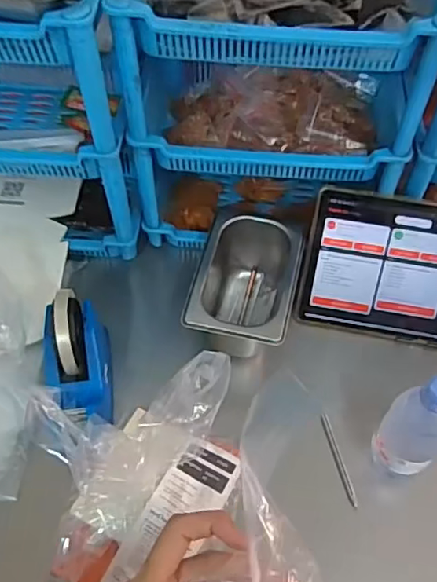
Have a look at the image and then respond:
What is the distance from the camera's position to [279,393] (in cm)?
68.3

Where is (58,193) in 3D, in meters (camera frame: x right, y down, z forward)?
(-0.211, -0.122, 0.753)

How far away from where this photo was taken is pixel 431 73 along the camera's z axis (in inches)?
20.19

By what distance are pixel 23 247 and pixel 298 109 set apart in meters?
0.375

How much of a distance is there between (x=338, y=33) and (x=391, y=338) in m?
0.346

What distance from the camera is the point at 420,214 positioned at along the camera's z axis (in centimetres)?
61.6

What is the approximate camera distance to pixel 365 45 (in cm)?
50.9

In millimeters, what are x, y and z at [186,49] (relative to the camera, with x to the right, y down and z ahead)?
(-28, -221, 540)

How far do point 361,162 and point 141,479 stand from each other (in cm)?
39.6

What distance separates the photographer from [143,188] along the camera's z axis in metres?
0.659

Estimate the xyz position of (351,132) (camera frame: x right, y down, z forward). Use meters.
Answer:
(0.159, -0.180, 0.660)

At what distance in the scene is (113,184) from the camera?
62.1 cm

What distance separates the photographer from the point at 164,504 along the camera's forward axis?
42.7 cm

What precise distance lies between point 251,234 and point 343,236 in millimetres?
120

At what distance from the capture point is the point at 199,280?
0.610 metres

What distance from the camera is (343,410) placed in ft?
2.166
